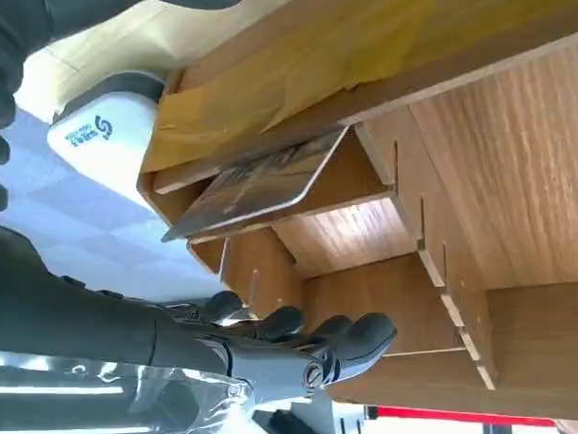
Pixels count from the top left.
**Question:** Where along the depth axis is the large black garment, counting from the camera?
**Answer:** I can't answer that: there isn't a large black garment in the photo.

